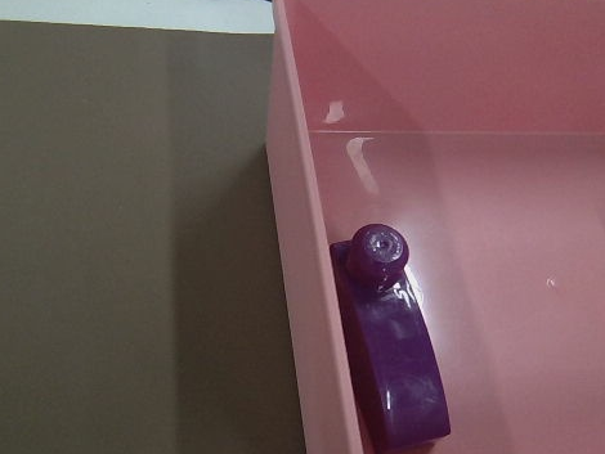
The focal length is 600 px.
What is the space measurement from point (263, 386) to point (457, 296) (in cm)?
11.7

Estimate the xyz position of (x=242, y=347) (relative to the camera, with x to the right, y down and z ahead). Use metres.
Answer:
(-0.030, 0.060, 0.292)

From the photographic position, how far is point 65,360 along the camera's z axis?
0.273 metres

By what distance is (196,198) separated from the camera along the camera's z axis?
1.091 ft

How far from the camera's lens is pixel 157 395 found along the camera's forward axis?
0.273 m

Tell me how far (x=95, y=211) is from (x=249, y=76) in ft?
0.445

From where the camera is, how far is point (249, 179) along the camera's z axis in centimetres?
34.5

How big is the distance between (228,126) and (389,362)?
177 millimetres

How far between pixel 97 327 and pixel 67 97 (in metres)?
0.149

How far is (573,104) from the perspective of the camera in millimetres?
385

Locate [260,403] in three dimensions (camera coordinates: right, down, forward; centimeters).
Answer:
(-2.0, 8.3, 28.0)

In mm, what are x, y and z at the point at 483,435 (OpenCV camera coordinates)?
(87, 100, 287)

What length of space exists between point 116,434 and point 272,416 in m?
0.071

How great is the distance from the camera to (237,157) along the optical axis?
0.352 m

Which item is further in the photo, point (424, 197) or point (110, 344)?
point (424, 197)

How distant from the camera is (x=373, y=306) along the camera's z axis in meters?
0.271

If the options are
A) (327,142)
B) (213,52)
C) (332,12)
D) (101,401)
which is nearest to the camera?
(101,401)

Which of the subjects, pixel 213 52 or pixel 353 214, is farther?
pixel 213 52

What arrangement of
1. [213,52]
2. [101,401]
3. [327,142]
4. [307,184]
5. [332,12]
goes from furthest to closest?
[213,52]
[327,142]
[332,12]
[101,401]
[307,184]

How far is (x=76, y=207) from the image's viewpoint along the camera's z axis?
1.038ft

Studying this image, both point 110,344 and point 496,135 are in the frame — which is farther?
point 496,135

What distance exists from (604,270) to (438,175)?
0.109 m

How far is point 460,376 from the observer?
0.301 metres
